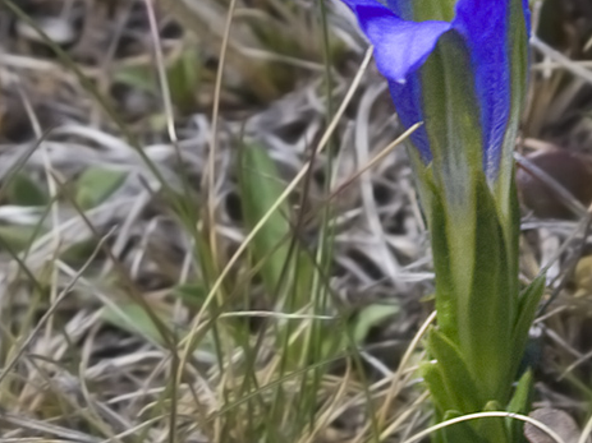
The object referred to as the green sepal at (x=476, y=295) is roughly 2.4 cm long.
The width of the green sepal at (x=476, y=295) is 0.9 cm.
